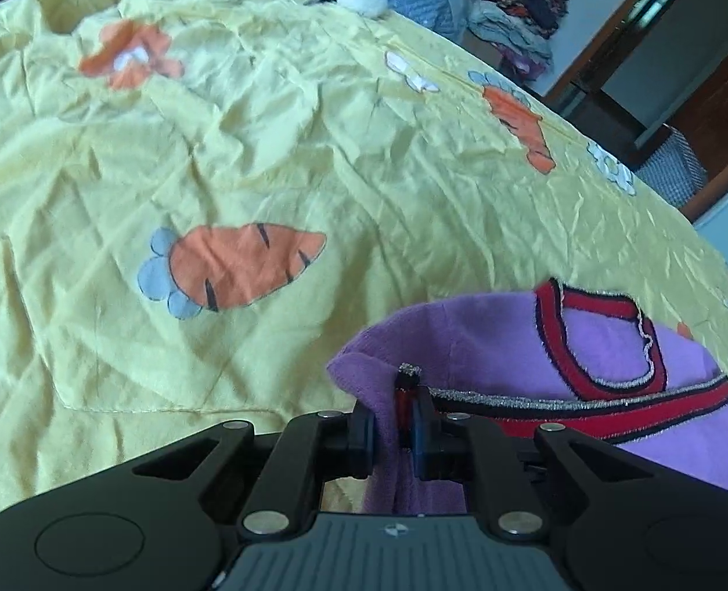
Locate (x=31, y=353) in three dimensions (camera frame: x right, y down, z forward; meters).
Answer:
(-0.137, 0.023, 0.138)

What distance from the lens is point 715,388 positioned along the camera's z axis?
12.76 inches

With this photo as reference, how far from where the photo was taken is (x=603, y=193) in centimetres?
44.6

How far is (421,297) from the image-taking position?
0.239 metres

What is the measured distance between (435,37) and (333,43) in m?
0.206

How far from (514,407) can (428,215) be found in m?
0.131

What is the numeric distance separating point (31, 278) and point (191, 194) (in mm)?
94

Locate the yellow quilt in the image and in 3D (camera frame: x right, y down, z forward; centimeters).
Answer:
(226, 138), at (-8.3, -9.3, 24.0)

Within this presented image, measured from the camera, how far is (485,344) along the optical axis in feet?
0.771

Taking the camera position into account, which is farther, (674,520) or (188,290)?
(188,290)

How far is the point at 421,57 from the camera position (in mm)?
435

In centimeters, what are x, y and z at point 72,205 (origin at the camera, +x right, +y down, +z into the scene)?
(-14.4, -4.4, 17.7)

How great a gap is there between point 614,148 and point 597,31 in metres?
1.291

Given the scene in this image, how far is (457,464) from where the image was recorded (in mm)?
93

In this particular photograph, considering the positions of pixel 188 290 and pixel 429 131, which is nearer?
pixel 188 290

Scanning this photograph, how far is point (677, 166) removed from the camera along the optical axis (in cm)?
139.4

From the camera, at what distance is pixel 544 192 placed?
0.373 meters

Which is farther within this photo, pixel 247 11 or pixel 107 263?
pixel 247 11
